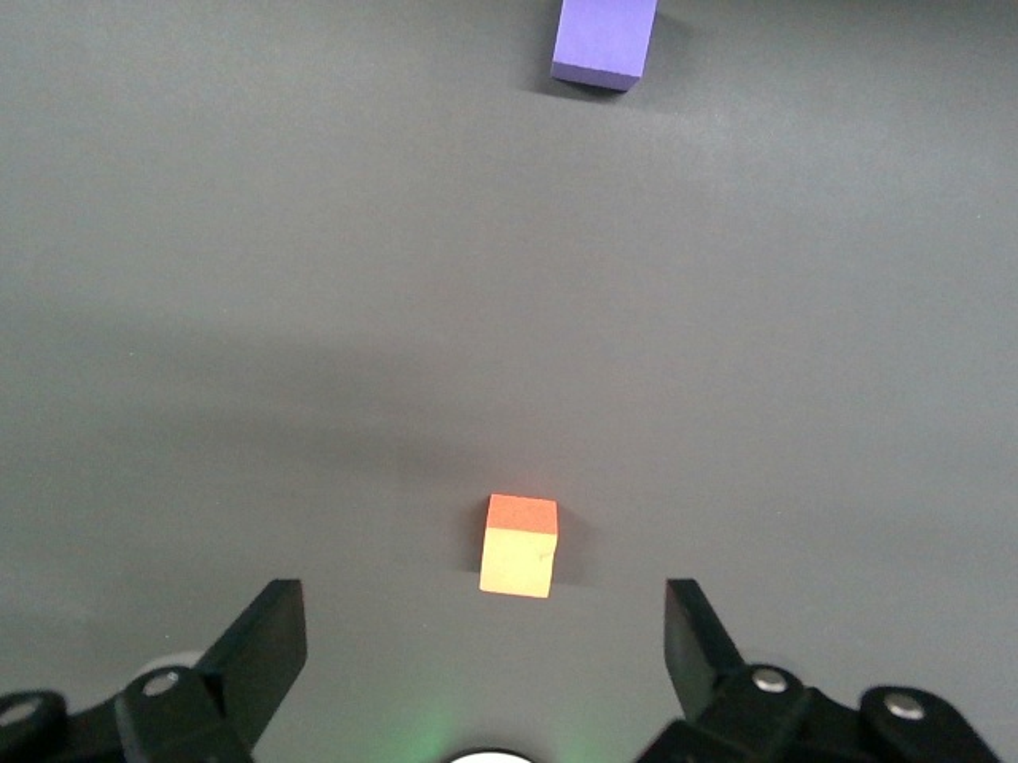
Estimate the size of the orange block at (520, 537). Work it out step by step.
Actual size ~ 8.2 cm
Opposite edges: (514, 593), (525, 498)
Size in pixels = sqrt((525 - 514)**2 + (593 - 498)**2) = 96 px
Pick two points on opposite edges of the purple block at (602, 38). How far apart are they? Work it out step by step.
Actual size ~ 6.1 cm
Opposite edges: (559, 30), (648, 47)
Size in pixels = sqrt((648 - 559)**2 + (47 - 30)**2) = 91 px
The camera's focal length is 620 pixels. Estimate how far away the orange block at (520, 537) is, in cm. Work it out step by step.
Depth = focal length * actual size / size in pixels = 620 * 8.2 / 96 = 53.0 cm
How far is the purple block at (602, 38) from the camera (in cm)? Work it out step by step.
Depth = focal length * actual size / size in pixels = 620 * 6.1 / 91 = 41.6 cm
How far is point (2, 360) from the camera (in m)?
0.545
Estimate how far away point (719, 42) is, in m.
0.459
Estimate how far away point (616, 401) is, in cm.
54.0
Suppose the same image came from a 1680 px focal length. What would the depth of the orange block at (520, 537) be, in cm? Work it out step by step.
Depth = focal length * actual size / size in pixels = 1680 * 8.2 / 96 = 143.5 cm
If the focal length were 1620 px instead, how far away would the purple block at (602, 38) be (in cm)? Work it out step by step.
Depth = focal length * actual size / size in pixels = 1620 * 6.1 / 91 = 108.6 cm
